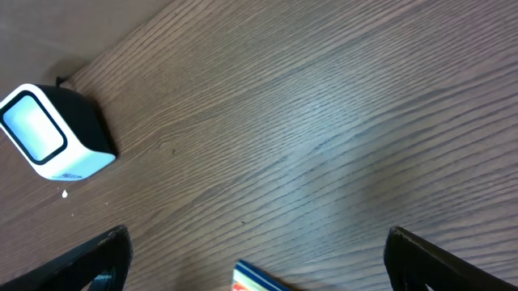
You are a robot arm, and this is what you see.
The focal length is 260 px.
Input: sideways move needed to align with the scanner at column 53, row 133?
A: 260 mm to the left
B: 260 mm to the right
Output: A: 260 mm to the left
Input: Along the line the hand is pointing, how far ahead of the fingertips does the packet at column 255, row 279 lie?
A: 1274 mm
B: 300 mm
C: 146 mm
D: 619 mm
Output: C: 146 mm
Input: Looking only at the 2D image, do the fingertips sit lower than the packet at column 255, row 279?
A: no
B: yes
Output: A: no
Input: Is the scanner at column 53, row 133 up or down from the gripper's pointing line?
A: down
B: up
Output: A: down
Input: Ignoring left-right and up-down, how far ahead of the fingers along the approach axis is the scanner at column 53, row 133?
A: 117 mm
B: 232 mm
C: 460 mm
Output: B: 232 mm
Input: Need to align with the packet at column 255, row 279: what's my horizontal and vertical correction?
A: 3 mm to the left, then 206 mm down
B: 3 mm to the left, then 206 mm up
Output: A: 3 mm to the left, then 206 mm down
